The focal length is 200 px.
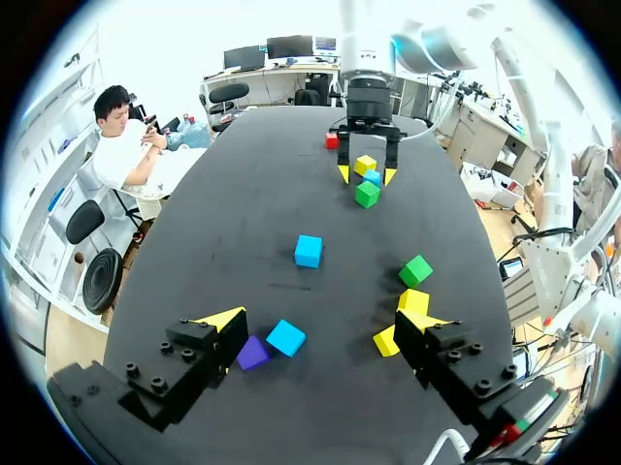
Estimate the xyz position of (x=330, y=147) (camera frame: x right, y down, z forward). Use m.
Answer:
(0.025, -0.212, 0.452)

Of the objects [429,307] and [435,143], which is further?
[435,143]

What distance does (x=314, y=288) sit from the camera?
0.26m

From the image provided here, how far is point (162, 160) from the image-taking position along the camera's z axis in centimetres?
88.6

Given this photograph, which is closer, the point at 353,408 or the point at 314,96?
the point at 353,408

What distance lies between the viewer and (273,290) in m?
0.26

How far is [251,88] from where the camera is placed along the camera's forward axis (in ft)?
7.53

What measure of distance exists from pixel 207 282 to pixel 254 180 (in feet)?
0.72

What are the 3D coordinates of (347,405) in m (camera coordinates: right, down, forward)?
(0.031, 0.190, 0.171)

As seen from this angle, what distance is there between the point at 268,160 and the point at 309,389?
432 mm

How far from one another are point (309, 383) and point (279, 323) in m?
0.08

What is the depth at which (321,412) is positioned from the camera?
0.17 metres

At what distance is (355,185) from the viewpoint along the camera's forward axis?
378 mm

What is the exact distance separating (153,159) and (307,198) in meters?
1.15

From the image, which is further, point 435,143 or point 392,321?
point 435,143

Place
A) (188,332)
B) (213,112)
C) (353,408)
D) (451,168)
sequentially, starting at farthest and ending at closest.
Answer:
(213,112) > (451,168) > (353,408) > (188,332)

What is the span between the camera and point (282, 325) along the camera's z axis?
0.20 m

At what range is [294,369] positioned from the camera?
19.7 centimetres

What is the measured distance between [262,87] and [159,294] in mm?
3121

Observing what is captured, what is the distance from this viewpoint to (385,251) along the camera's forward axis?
29.3cm

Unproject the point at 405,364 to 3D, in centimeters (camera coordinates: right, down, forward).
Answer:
(10.3, 15.5, 19.7)

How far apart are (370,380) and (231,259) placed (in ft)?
0.81

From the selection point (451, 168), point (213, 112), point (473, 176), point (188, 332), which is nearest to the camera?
point (188, 332)
